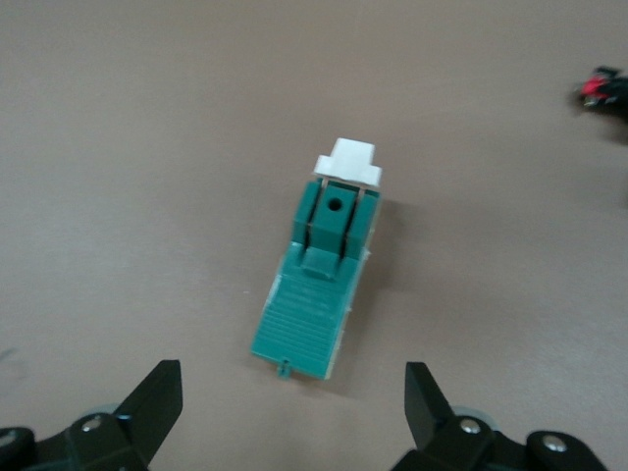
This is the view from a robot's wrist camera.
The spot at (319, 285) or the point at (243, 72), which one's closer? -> the spot at (319, 285)
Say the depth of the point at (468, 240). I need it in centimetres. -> 25.3 cm
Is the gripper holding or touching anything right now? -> No, nothing.
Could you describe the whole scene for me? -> A teal and white plastic object, which looks like a toy vehicle, lies on a plain beige-grey surface. Two black gripper fingers reach in from the bottom corners, and a small red and black object is partly visible at the right edge.
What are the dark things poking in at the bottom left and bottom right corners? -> They are the black fingers of the gripper, with silver-coloured screws.
